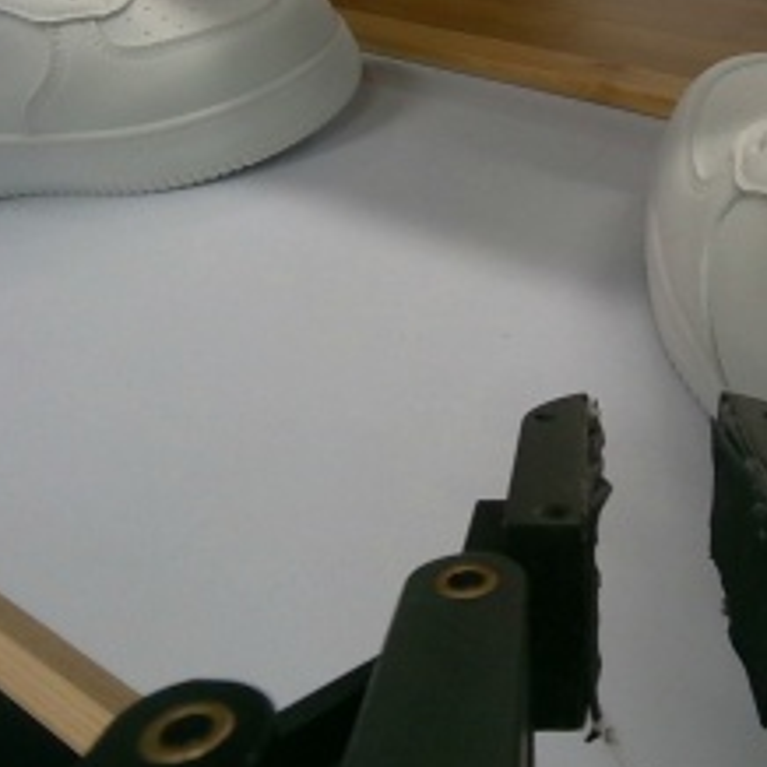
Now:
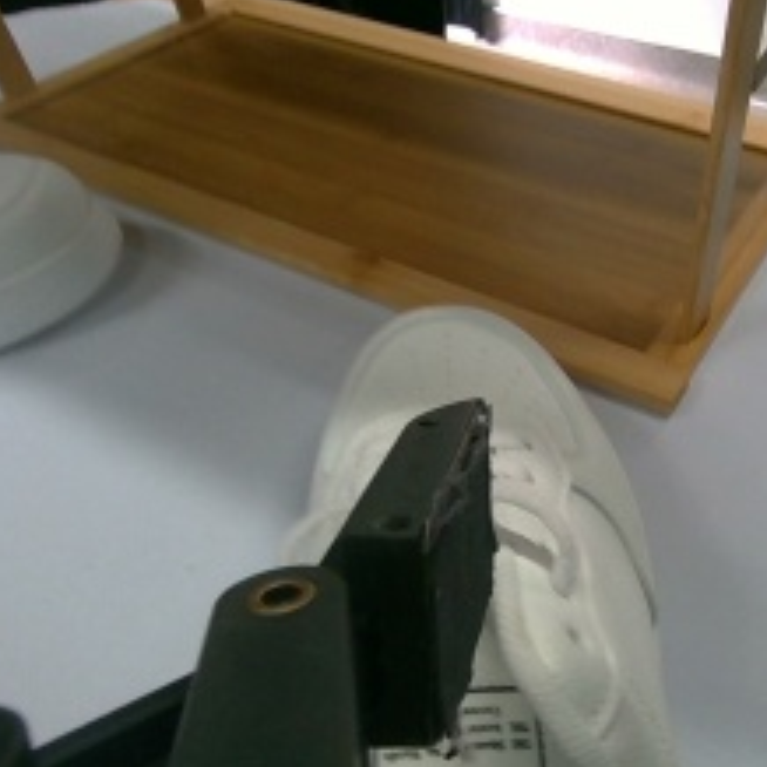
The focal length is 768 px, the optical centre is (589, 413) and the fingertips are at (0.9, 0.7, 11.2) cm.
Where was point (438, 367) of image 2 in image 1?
out of view
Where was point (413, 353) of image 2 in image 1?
[745, 86]
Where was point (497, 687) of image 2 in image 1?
out of view
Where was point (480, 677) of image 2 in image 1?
out of view
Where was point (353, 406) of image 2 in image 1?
[701, 131]
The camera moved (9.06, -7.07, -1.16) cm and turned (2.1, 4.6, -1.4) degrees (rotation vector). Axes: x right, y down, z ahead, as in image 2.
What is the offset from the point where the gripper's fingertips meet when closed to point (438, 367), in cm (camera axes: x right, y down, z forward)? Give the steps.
Match in image 1: out of view, so can't triangulate
Depth by eye ~ 24.6 cm
Right of the camera = (x - centre x) * depth / focal length = (438 - 589) * 24.6 / 768 = -4.8 cm
Down from the camera = (y - centre y) * depth / focal length = (367 - 413) * 24.6 / 768 = -1.5 cm
From the fingertips = (right, down, depth) - fingertips = (-4.8, -1.5, 24.6) - (0.9, 0.7, 11.2) = (-5.7, -2.2, 13.4) cm
Between the fingers? no
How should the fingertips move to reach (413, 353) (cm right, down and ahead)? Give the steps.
Match in image 1: (745, 86)
Lens distortion: small
With the camera's turn undone = (745, 86) rotated by (-2.1, -4.6, 1.4) degrees = (687, 126)
Parallax in x = 687 - 413 = 274 px
Pixels from centre = 687 - 589 = 98 px
Depth = (focal length * move right - pixels from centre * move ahead) / parallax = (768 * 9.06 - 98 * (-1.16)) / 274 = (6958.08 - (-113.68)) / 274 = 7071.76 / 274 = 25.8 cm
Right of the camera = (x - centre x) * depth / focal length = (413 - 589) * 25.8 / 768 = -5.9 cm
Down from the camera = (y - centre y) * depth / focal length = (353 - 413) * 25.8 / 768 = -2.0 cm
From the fingertips = (right, down, depth) - fingertips = (-5.9, -2.0, 25.8) - (0.9, 0.7, 11.2) = (-6.8, -2.7, 14.6) cm
Between the fingers? no
